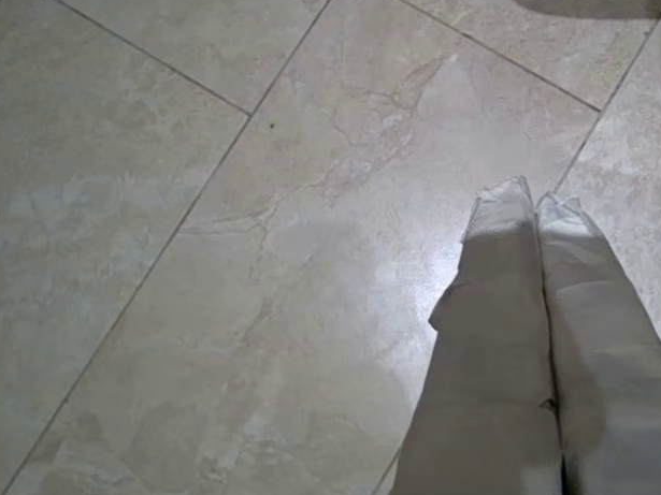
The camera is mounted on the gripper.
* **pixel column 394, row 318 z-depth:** 76 cm
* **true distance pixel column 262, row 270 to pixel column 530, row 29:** 41 cm
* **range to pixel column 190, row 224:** 83 cm
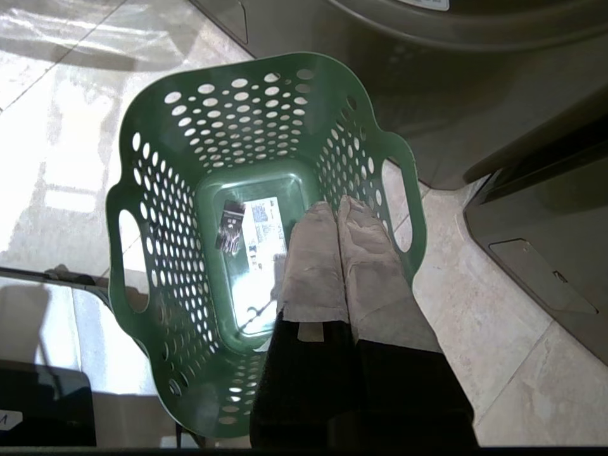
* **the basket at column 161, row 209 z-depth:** 53 cm
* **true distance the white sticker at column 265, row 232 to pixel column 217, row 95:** 29 cm
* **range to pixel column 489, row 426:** 76 cm
